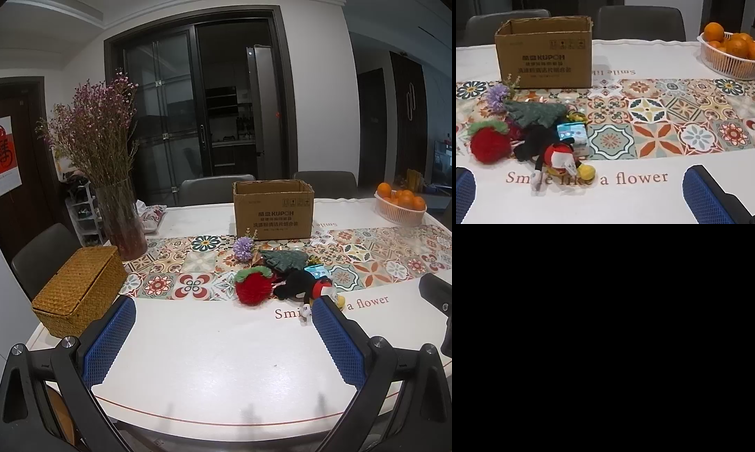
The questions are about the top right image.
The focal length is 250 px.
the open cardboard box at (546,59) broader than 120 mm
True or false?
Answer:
true
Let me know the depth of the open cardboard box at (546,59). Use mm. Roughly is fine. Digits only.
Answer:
598
